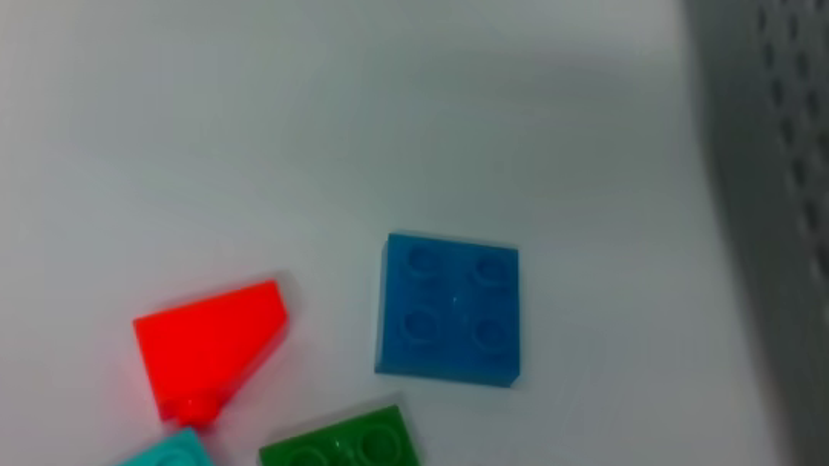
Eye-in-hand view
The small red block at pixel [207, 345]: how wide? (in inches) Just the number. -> 1.1
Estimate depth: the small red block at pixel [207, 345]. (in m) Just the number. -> 0.190
